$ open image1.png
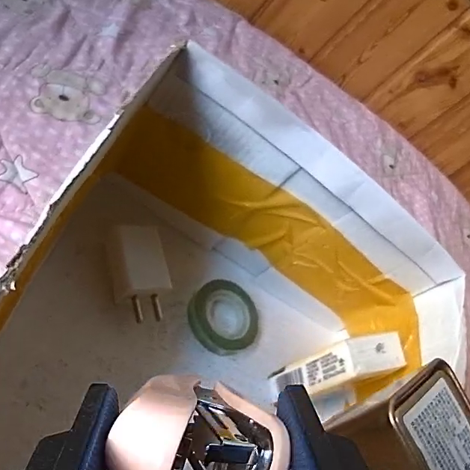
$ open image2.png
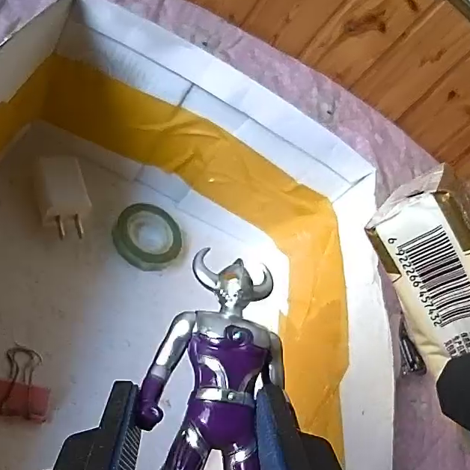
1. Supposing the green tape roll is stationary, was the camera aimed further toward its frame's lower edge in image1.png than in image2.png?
no
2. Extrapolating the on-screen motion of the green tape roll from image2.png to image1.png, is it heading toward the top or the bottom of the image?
the bottom
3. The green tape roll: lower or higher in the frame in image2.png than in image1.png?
higher
